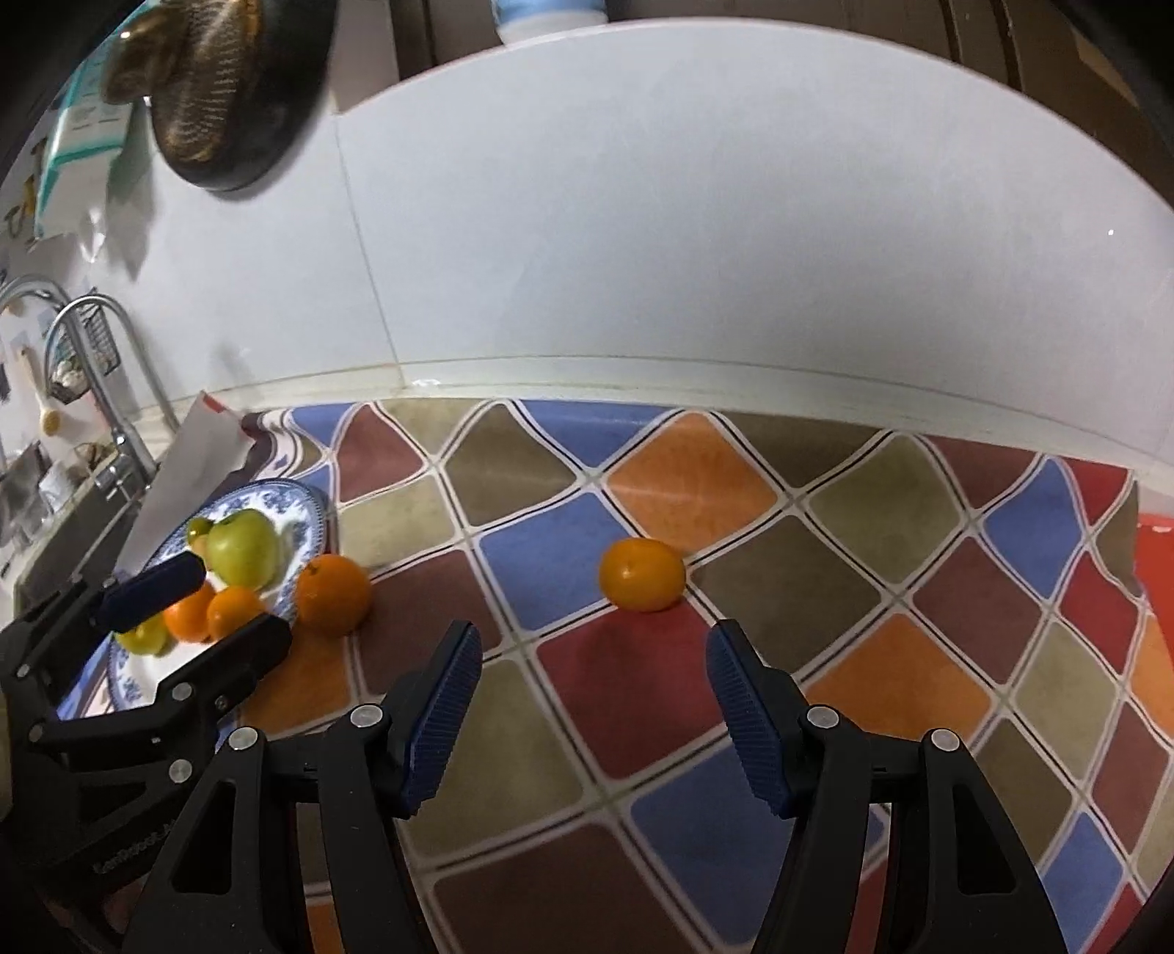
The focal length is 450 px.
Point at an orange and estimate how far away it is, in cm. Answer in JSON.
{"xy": [642, 574], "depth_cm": 17.9}
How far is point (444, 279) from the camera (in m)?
0.235
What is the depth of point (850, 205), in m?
0.150
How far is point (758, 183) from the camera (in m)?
0.158
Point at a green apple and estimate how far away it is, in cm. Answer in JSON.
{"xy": [242, 548], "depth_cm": 19.6}
